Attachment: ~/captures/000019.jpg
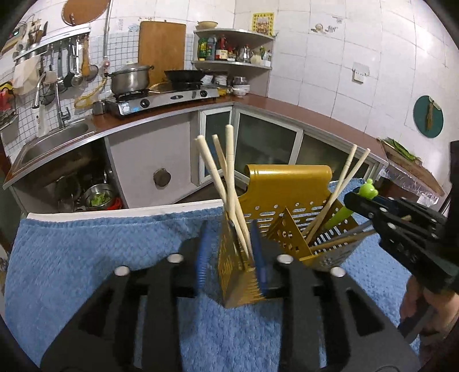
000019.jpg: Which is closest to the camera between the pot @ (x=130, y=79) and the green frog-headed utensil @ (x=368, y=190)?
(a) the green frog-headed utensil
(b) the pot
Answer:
a
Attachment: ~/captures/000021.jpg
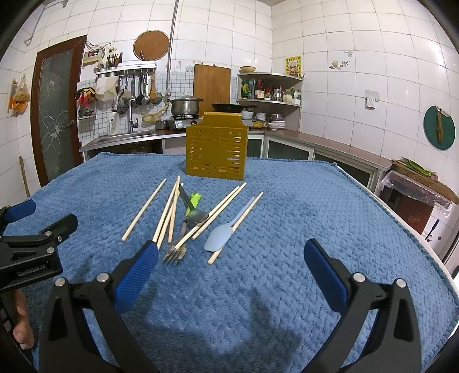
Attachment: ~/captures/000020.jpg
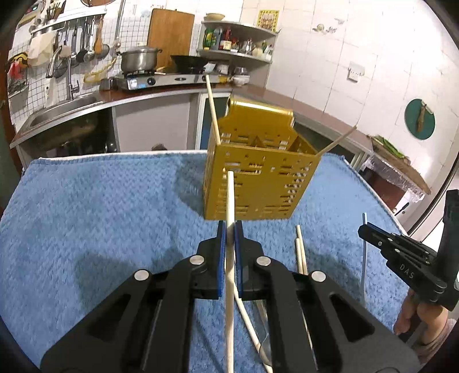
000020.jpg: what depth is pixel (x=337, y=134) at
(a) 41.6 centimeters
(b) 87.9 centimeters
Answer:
b
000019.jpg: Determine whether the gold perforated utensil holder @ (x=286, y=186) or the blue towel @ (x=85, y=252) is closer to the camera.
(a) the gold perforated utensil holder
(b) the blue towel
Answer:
a
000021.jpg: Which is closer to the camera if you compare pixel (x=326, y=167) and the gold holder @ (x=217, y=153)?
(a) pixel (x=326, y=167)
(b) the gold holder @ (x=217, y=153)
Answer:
b
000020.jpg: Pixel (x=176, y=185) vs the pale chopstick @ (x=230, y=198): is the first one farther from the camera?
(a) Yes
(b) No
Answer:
a
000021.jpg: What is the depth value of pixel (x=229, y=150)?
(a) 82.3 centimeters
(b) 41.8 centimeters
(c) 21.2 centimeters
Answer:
b
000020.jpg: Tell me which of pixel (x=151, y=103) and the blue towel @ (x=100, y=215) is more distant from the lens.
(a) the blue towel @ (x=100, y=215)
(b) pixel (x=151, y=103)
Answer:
b
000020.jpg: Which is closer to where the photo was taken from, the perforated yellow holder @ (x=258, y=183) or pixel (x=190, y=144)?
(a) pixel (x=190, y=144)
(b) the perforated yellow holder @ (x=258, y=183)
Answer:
b
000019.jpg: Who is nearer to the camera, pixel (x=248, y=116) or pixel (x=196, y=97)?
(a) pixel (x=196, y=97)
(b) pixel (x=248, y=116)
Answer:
a
